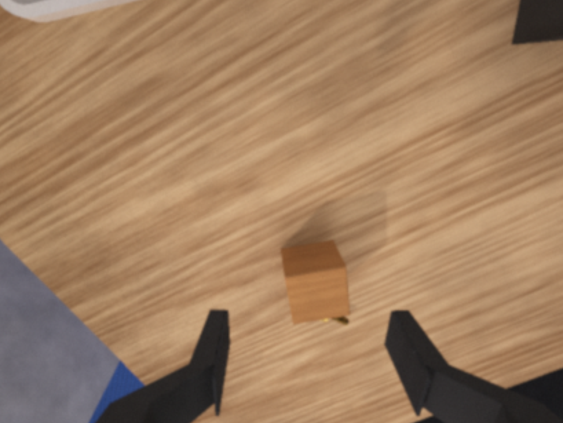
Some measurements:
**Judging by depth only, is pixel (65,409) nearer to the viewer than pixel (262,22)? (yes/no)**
No.

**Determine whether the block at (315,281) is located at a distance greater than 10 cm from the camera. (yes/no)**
Yes.

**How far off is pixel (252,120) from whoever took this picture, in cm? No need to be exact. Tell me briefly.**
The camera sees pixel (252,120) at a depth of 19 cm.

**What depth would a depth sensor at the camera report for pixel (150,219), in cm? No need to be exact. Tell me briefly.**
In camera coordinates, pixel (150,219) has a depth of 21 cm.

